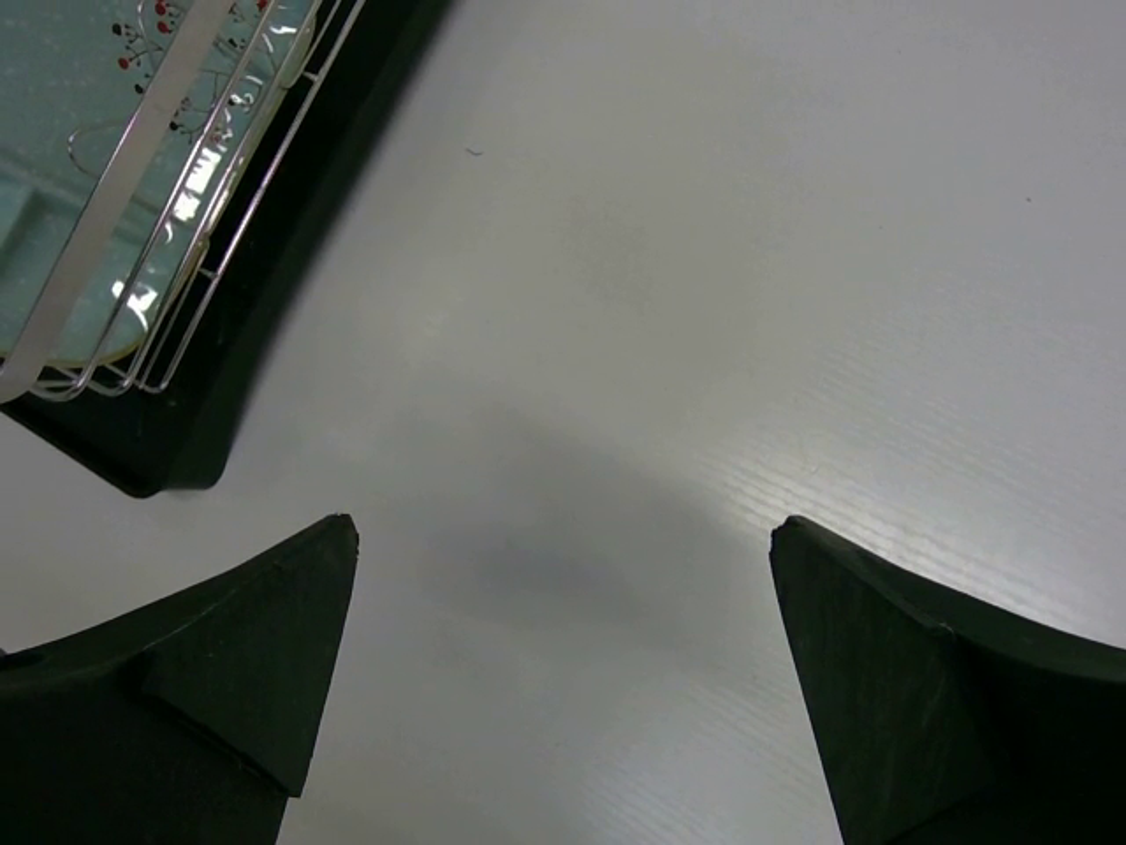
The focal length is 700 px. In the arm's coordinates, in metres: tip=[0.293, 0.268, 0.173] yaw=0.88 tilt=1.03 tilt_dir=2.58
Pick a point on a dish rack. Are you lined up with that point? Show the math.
Dish rack: at (213, 192)
Where the gripper would land if lowered straight down: (647, 536)
Offset right in the picture: about -0.188 m
Offset up in the picture: about 0.156 m
Picture right, in the arm's axes = (cos(yaw), sin(yaw)) = (cos(0.88), sin(0.88)) = (0.637, 0.771)
Picture up, in the arm's axes = (-sin(yaw), cos(yaw)) = (-0.771, 0.637)
Move = offset right * picture right + offset up * picture up = -0.188 * (0.637, 0.771) + 0.156 * (-0.771, 0.637) = (-0.240, -0.046) m
Target = tip + move = (0.293, 0.268) + (-0.240, -0.046) = (0.053, 0.222) m
Distance to move = sqrt((-0.240)^2 + (-0.046)^2) = 0.244 m
Lined up (within 0.02 m)? 0.244 >= 0.02, so no
